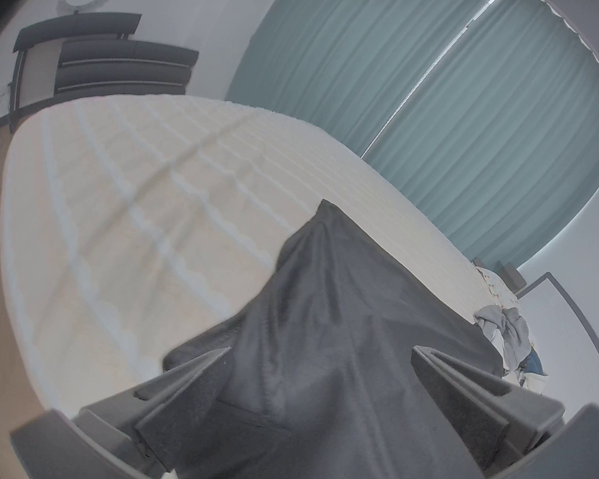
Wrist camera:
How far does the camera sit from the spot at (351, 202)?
About 49.0 cm.

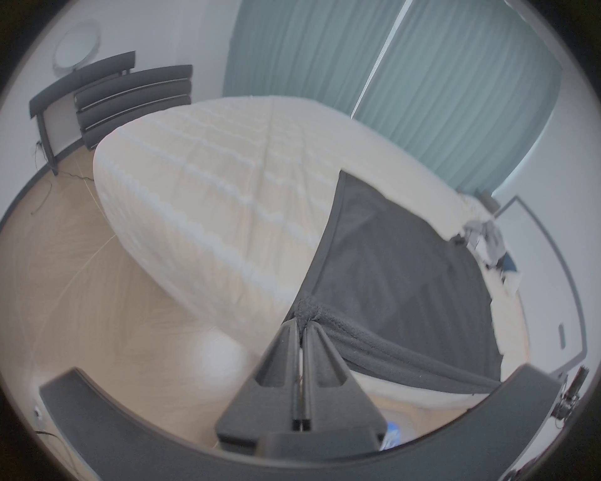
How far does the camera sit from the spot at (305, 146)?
About 37.3 cm.

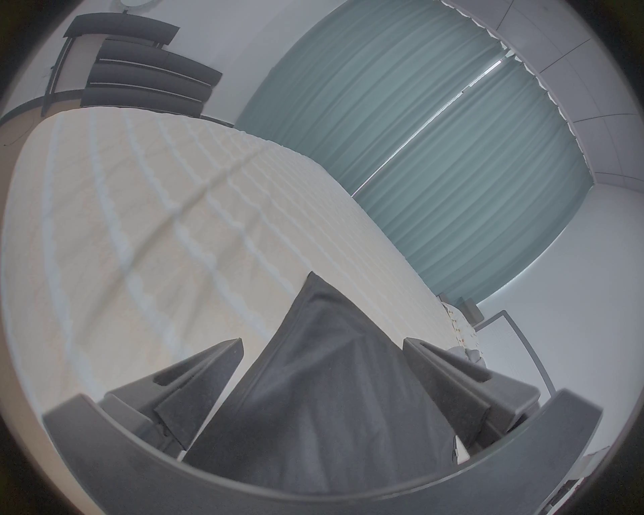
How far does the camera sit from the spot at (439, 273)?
About 148.1 cm.

